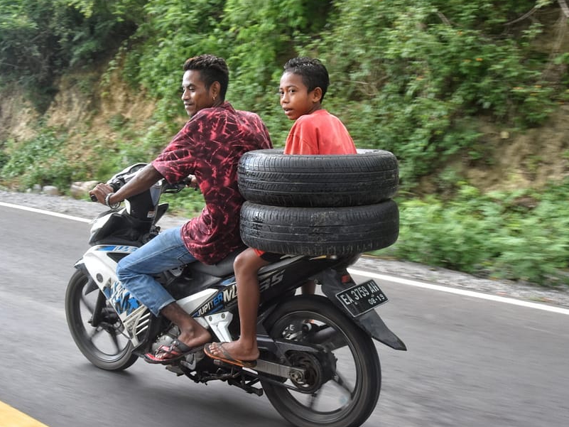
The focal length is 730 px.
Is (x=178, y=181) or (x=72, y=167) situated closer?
(x=178, y=181)

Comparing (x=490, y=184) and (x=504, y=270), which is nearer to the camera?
(x=504, y=270)

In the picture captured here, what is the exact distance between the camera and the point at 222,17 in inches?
540

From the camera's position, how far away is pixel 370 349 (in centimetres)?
346

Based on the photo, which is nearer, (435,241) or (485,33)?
(435,241)

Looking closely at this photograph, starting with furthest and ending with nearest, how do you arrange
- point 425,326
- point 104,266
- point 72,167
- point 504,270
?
point 72,167
point 504,270
point 425,326
point 104,266

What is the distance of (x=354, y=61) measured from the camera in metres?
11.2

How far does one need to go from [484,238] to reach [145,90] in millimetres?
9360

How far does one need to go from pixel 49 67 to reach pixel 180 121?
17.2 feet

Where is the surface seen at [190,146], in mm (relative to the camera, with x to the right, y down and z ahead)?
(-480, -343, 3729)

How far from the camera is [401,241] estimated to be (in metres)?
7.64

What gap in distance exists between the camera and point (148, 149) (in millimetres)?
12887

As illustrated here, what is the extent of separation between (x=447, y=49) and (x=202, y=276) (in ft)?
22.1

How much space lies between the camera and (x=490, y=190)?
904 cm

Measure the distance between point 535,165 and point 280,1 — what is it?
18.1 ft

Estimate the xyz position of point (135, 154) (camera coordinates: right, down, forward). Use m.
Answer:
(-2.62, -1.03, 12.89)

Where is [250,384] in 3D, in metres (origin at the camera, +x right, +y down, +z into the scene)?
(-0.18, 0.92, 3.92)

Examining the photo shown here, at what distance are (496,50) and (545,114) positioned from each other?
1.09 metres

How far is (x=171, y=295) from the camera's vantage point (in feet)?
13.1

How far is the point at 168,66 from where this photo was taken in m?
13.9

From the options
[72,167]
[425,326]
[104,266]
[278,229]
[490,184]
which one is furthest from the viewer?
[72,167]

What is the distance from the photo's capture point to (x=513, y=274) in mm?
6760

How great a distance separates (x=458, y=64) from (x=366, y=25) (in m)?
1.76
